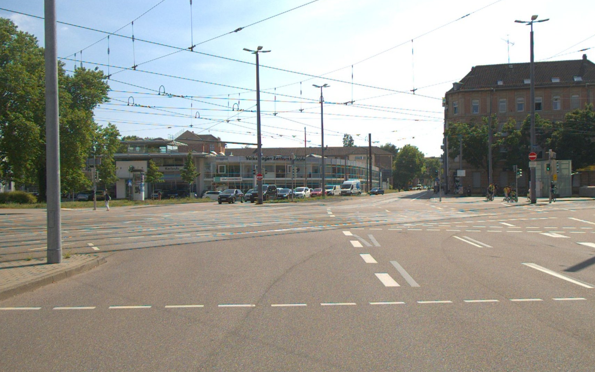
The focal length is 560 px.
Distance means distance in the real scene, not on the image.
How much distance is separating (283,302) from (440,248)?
25.9ft

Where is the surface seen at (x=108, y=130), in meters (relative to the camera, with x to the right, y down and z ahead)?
(-25.16, -7.01, 75.26)

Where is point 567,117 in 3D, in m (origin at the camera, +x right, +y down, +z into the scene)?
(36.14, -8.78, 73.70)

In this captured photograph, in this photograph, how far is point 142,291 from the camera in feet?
28.6

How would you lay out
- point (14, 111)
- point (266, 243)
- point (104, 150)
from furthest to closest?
point (104, 150) → point (14, 111) → point (266, 243)

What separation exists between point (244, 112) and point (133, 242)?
555 inches

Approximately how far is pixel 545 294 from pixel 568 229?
44.0 ft

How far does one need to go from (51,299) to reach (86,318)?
53.6 inches

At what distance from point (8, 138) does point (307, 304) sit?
6006 cm

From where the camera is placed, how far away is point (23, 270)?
32.5 ft

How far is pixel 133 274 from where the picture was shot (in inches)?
407

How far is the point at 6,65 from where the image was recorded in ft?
207

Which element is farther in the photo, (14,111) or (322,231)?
(14,111)

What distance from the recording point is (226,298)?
8113 millimetres

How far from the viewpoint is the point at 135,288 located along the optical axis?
9.04 meters

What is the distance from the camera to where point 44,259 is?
11.4 m

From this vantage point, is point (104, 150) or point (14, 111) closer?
point (14, 111)

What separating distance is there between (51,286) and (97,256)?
2.98 meters

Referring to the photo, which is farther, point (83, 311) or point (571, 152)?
point (571, 152)

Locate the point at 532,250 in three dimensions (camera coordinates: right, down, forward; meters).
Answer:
(6.06, 1.60, 14.24)

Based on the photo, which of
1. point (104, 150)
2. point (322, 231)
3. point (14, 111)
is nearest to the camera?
point (322, 231)

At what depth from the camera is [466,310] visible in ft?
24.1

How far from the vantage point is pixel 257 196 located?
59.1 meters
